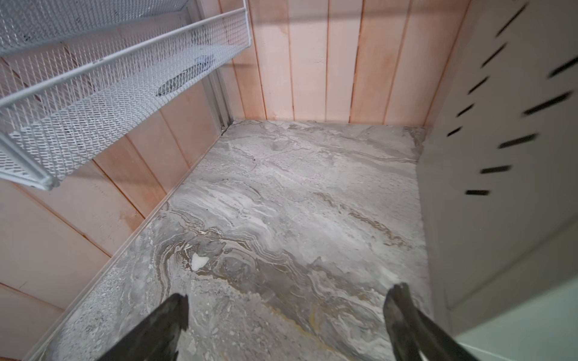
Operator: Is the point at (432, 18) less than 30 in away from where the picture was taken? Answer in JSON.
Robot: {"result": true}
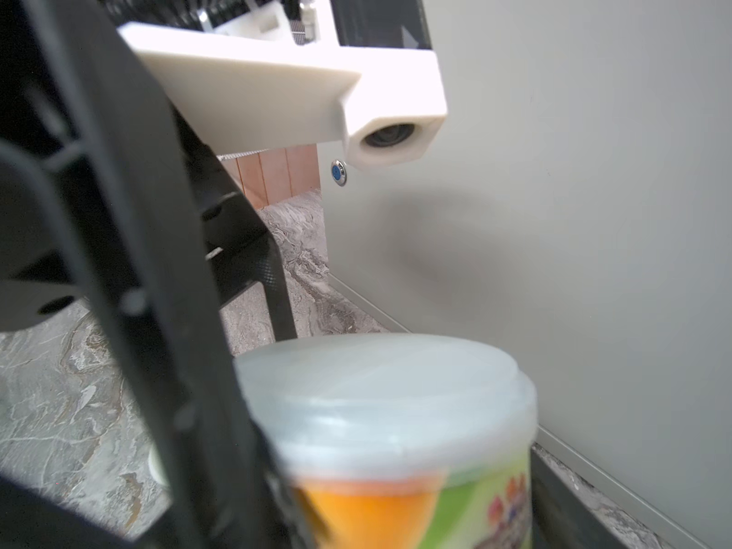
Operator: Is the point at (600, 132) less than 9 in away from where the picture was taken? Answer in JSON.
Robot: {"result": true}
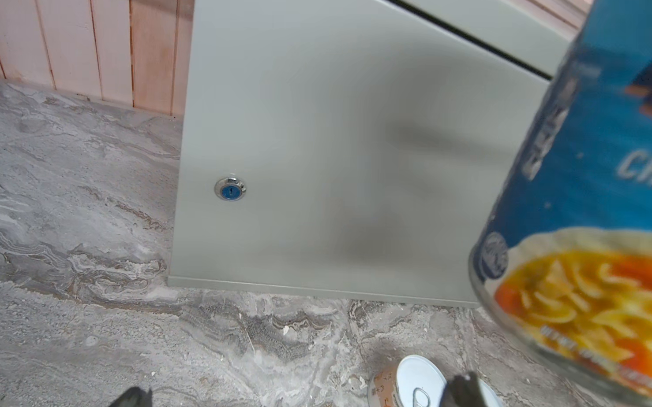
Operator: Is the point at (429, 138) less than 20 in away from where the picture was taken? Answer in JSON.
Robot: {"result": true}
